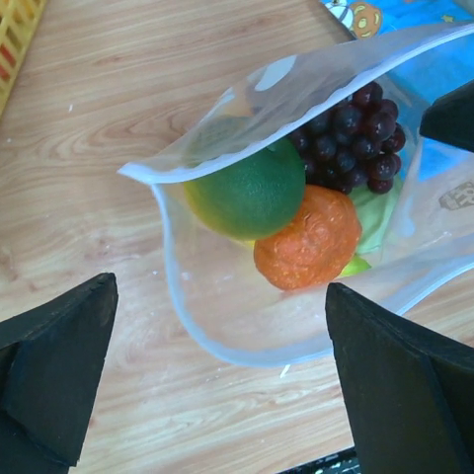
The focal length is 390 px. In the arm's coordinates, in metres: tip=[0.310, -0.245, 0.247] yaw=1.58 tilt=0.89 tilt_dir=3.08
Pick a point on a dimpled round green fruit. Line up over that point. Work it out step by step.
Dimpled round green fruit: at (249, 199)
Spot straight below the gripper: (201, 262)
Offset right in the picture ~ 0.021 m
Offset up in the picture ~ 0.044 m
Picture right, in the arm's axes = (cos(yaw), sin(yaw)) = (cos(1.58), sin(1.58)) = (-0.009, 1.000)
Picture up, in the arm's axes = (-sin(yaw), cos(yaw)) = (-1.000, -0.009)
Move = offset right * picture right + offset up * picture up = 0.021 * (-0.009, 1.000) + 0.044 * (-1.000, -0.009) = (-0.044, 0.021) m
Goal = tip + move = (0.310, -0.245) + (-0.044, 0.021) = (0.266, -0.224) m
Length of the move = sqrt((-0.044)**2 + 0.021**2) = 0.049 m
Lined up already (within 0.02 m)? 0.049 >= 0.02, so no
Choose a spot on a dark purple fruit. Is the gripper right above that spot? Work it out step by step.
Dark purple fruit: at (380, 123)
Spot straight below the gripper: (201, 262)
Offset right in the picture ~ 0.104 m
Offset up in the picture ~ 0.095 m
Picture right, in the arm's axes = (cos(yaw), sin(yaw)) = (cos(1.58), sin(1.58)) = (-0.009, 1.000)
Picture up, in the arm's axes = (-sin(yaw), cos(yaw)) = (-1.000, -0.009)
Move = offset right * picture right + offset up * picture up = 0.104 * (-0.009, 1.000) + 0.095 * (-1.000, -0.009) = (-0.096, 0.103) m
Goal = tip + move = (0.310, -0.245) + (-0.096, 0.103) = (0.214, -0.142) m
Length of the move = sqrt((-0.096)**2 + 0.103**2) = 0.141 m
Lined up (within 0.02 m)? 0.141 >= 0.02, so no
